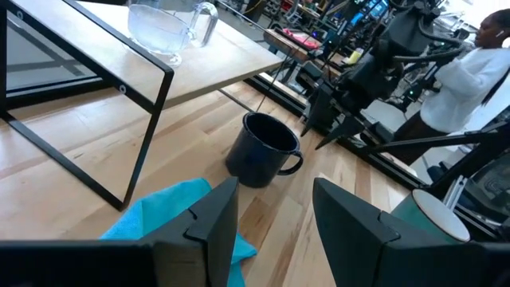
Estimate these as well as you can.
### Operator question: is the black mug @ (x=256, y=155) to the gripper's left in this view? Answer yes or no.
Yes

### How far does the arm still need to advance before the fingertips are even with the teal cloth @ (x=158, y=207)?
15.6 cm

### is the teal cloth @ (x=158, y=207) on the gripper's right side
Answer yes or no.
No

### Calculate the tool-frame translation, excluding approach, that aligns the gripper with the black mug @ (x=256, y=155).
Left: 1.2 cm, down: 9.1 cm

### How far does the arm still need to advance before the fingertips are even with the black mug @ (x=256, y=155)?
26.6 cm

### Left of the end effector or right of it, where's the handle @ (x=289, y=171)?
Right

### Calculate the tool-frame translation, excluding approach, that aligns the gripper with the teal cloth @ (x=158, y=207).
Left: 12.4 cm, down: 11.2 cm

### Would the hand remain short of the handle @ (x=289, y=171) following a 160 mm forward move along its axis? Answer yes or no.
Yes

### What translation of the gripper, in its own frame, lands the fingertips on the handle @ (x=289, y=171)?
Right: 4.8 cm, down: 15.0 cm, forward: 33.1 cm

